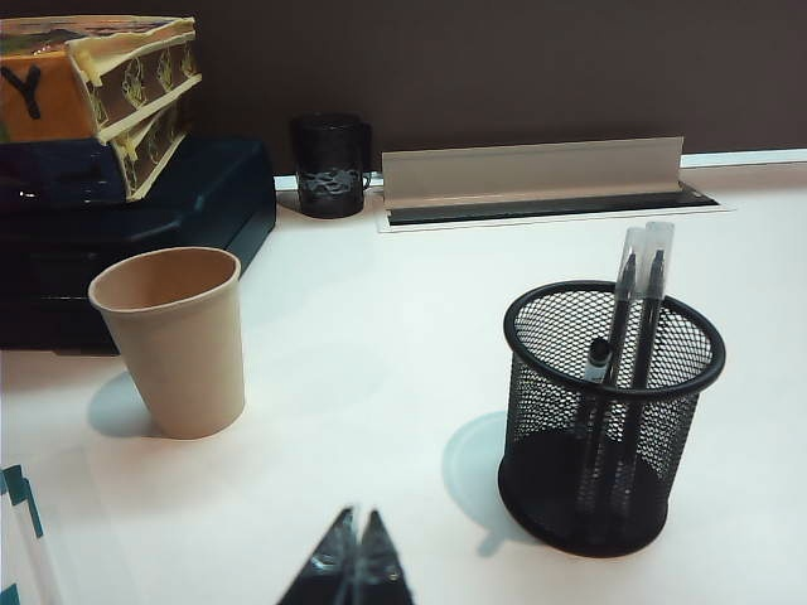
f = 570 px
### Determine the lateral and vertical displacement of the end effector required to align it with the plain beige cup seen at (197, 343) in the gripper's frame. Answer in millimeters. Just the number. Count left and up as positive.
[107, -85]

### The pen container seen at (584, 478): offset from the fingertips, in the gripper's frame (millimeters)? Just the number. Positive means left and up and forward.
[-81, -105, 115]

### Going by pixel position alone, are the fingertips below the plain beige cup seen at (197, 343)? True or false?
true

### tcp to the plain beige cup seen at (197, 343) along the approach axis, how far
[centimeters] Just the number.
18.8

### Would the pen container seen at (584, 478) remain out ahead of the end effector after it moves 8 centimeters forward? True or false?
true

